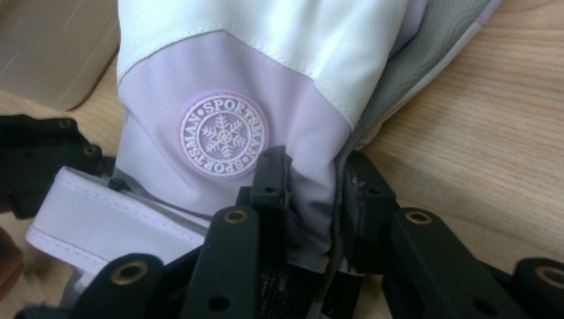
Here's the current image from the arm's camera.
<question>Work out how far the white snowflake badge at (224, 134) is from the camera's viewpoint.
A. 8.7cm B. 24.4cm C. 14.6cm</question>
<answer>A</answer>
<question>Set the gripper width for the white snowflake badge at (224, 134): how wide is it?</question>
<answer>2.4cm</answer>
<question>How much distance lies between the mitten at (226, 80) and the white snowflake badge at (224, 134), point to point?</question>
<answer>1.6cm</answer>
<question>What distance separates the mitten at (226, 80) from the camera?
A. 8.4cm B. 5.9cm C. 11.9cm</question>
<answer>A</answer>
